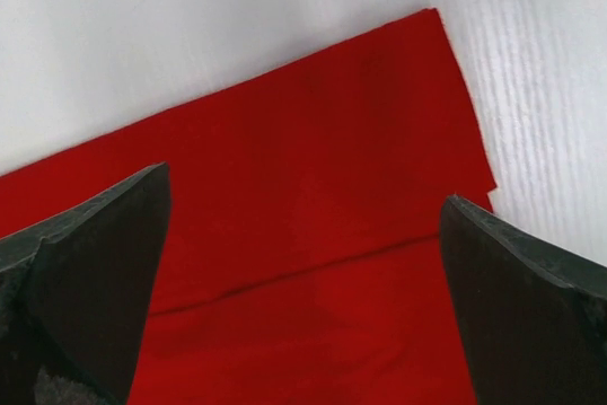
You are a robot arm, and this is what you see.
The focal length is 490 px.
Input: Quick one: fingertip distance to the red cloth @ (300, 324)? Roughly is fine.
Output: 15 centimetres
